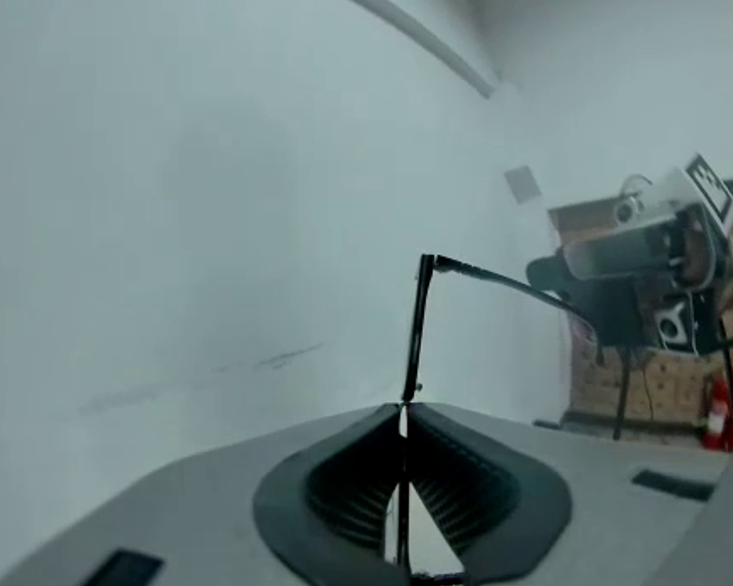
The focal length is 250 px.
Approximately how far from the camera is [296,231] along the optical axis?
0.502 m

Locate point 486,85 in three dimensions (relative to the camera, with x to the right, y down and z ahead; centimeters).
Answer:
(63.7, -115.7, 107.7)

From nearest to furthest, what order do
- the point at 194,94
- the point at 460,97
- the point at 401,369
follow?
1. the point at 194,94
2. the point at 401,369
3. the point at 460,97

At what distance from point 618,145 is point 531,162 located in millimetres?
507

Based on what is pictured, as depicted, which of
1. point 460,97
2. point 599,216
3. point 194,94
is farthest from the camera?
point 599,216

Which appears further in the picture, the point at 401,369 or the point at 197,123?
the point at 401,369

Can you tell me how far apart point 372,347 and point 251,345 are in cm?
27.8

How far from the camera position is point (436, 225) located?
790 millimetres

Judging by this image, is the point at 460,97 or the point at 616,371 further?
the point at 616,371

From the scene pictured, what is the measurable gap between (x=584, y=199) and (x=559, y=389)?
1223 millimetres

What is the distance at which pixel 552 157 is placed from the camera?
1.113 m

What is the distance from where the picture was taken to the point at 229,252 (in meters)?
0.426

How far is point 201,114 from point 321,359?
1.744 ft

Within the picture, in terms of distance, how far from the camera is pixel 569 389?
1.316 metres

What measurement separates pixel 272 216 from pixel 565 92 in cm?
173.6

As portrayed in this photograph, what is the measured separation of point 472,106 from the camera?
103.5 cm

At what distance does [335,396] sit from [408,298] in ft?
1.047

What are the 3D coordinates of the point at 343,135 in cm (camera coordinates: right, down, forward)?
(-6.4, -38.9, 57.1)

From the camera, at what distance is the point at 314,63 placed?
512 millimetres

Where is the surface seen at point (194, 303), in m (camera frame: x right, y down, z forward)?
(-0.285, 0.019, 0.391)

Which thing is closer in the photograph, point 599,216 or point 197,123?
point 197,123

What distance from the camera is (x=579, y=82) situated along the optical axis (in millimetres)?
900

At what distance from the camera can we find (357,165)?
0.597 m
